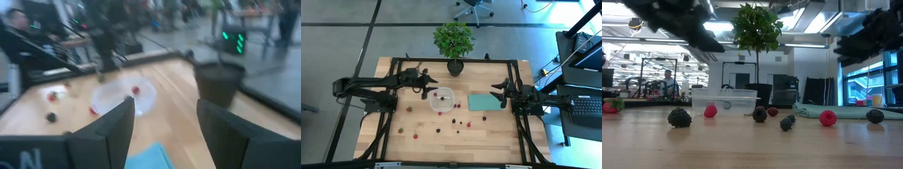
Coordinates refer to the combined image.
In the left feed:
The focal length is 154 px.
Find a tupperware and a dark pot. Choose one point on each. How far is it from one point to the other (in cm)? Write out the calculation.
Tupperware: pixel (123, 95), depth: about 48.6 cm
Dark pot: pixel (218, 84), depth: about 33.6 cm
Gap across the image: about 23.9 cm
Depth gap = 48.6 - 33.6 = 15.0 cm
Total distance = sqrt(gap across the image^2 + depth gap^2) = sqrt(23.9^2 + 15.0^2) = 28.2 cm
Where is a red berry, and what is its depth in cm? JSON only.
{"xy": [136, 90], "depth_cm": 49.0}
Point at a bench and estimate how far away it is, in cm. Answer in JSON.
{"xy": [174, 98], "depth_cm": 45.2}
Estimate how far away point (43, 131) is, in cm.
38.1
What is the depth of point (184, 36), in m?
4.302
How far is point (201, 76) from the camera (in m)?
0.354
